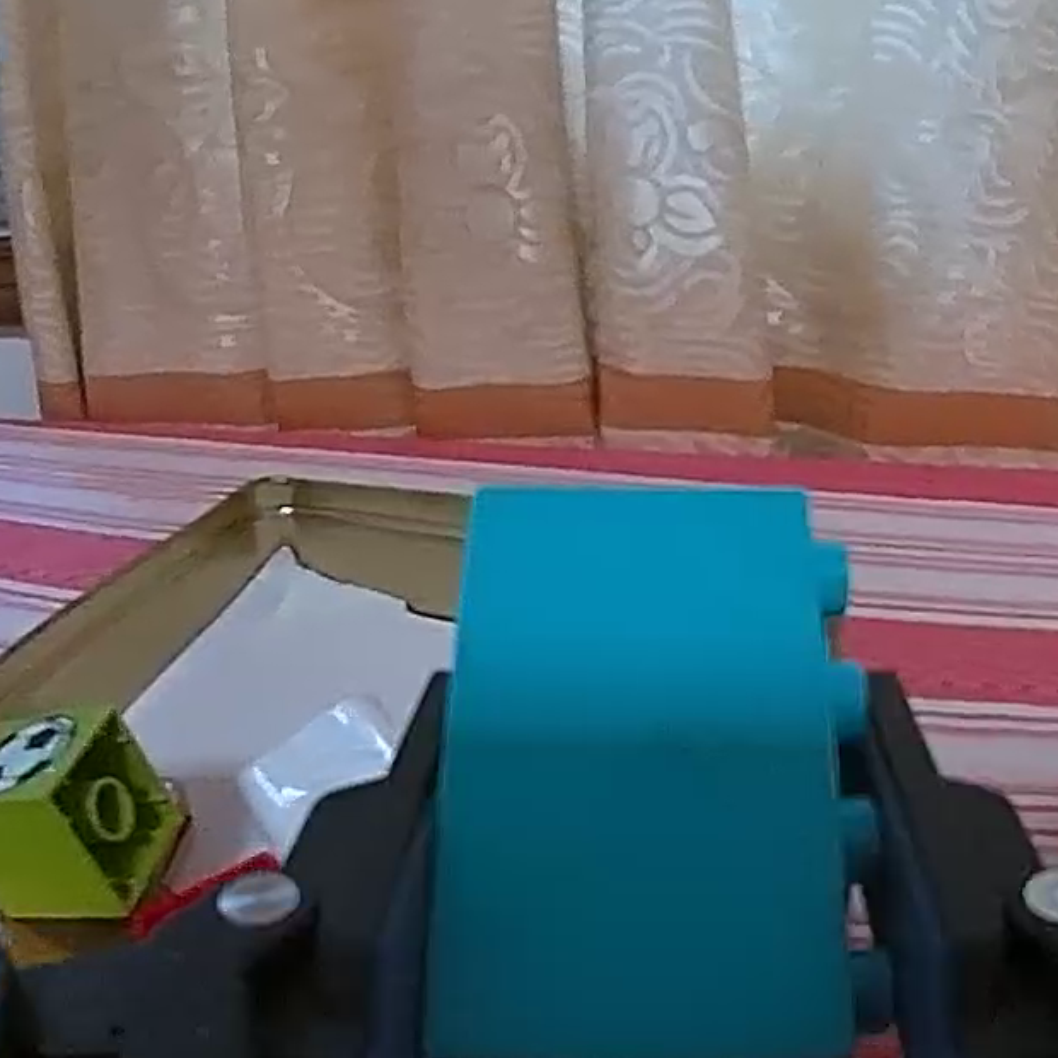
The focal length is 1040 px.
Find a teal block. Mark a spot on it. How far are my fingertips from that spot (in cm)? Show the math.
Where the fingertips would meet: pixel (659, 708), depth ≈ 13.1 cm
Teal block: pixel (649, 705), depth ≈ 10.0 cm
Ahead = object depth - fingertip depth = 10.0 - 13.1 = -3.1 cm
Right of the fingertips ≈ -0.1 cm
Down from the fingertips ≈ -0.9 cm
Straight-line distance = sqrt(ahead^2 + right^2 + down^2) = sqrt((-3.1)^2 + (-0.1)^2 + (-0.9)^2) = 3.2 cm
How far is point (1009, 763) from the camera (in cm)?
28.6
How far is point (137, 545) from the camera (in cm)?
40.6
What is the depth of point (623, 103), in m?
0.46
